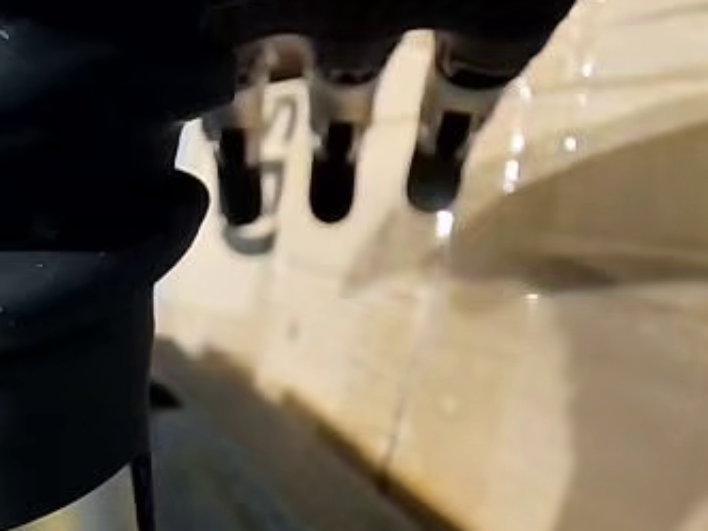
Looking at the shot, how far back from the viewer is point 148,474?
0.276ft

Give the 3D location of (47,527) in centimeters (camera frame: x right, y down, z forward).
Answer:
(-3.5, 3.0, 6.8)

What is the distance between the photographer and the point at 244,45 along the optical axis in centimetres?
9.3

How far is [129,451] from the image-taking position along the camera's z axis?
0.075m

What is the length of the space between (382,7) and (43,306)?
0.195ft

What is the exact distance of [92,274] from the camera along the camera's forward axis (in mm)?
59

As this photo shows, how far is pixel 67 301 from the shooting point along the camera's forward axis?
2.26 inches

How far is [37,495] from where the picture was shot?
66mm

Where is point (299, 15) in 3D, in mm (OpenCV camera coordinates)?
(-8, -33, 88)

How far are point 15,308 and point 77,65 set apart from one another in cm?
2.2

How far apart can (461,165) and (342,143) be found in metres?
0.026

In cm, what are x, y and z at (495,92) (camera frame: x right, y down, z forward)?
(2.5, -3.2, 12.6)

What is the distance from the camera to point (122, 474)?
7.5 cm

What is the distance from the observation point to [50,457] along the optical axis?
2.55 inches

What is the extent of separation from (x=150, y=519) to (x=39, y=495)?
0.026 meters

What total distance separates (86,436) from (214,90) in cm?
4.0

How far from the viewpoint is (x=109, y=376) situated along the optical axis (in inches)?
2.66
